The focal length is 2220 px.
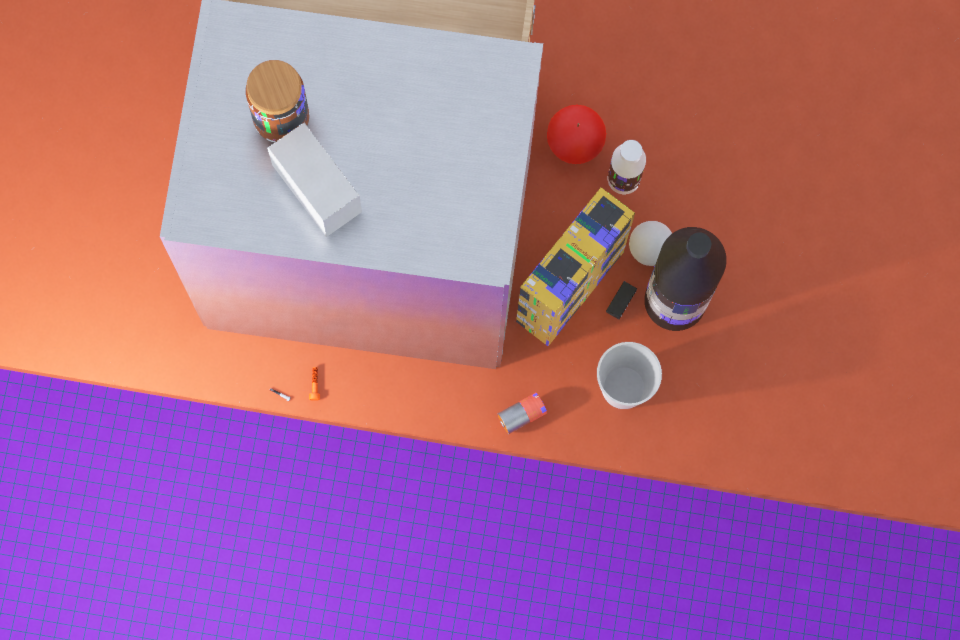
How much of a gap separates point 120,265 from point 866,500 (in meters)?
1.092

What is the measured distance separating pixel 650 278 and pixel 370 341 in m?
0.393

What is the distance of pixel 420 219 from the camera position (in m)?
2.645

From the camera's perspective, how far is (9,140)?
3.163 meters

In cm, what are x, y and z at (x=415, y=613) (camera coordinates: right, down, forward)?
(-10.6, 48.3, 364.8)

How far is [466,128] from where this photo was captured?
2.671 meters

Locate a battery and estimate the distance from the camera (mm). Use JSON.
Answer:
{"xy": [522, 413], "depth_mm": 3050}

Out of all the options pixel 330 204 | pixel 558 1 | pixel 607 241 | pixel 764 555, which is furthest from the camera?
pixel 764 555

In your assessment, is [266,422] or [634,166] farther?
[266,422]

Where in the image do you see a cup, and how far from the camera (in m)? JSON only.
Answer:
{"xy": [628, 374], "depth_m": 3.094}

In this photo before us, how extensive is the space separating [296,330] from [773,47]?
2.656 feet

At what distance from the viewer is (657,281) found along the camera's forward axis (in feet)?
9.682

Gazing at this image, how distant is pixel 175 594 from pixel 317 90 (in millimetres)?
1252

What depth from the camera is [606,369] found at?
10.048ft

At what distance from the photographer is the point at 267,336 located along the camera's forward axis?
3.097 meters

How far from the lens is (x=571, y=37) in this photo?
3208 millimetres

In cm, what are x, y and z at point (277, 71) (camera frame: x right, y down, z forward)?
(-23.4, -28.7, 255.9)

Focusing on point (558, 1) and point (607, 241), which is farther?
point (558, 1)

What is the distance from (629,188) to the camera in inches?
123.19
